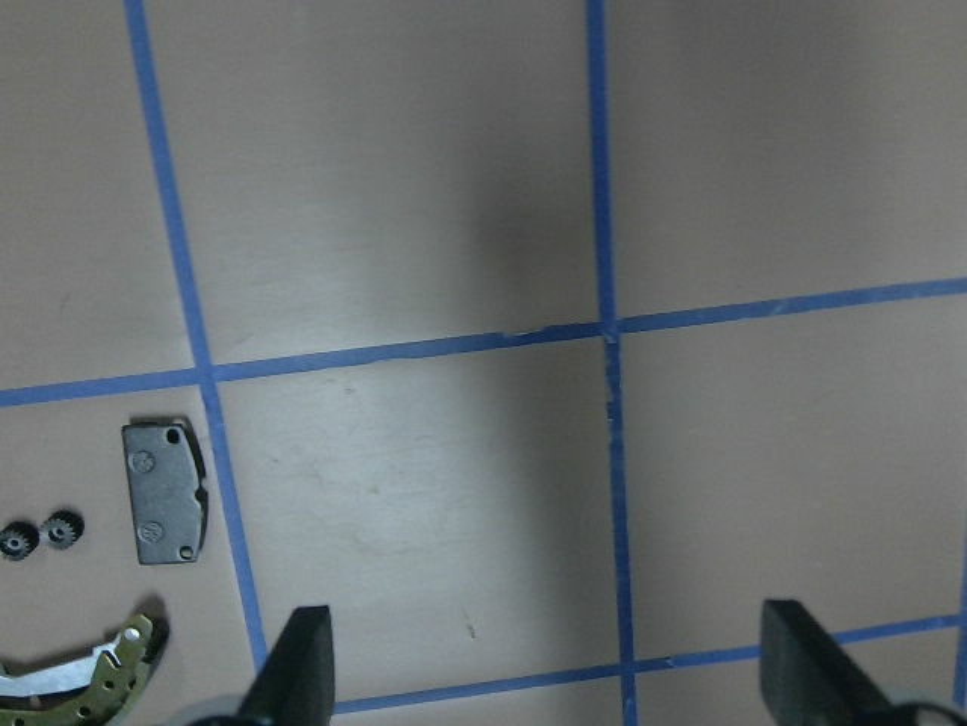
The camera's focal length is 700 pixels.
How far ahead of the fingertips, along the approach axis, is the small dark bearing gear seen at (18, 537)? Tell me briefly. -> 0.251 metres ahead.
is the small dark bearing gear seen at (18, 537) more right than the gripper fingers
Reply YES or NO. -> NO.
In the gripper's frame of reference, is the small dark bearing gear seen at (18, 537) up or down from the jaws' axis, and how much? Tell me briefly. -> Go 0.075 metres down.
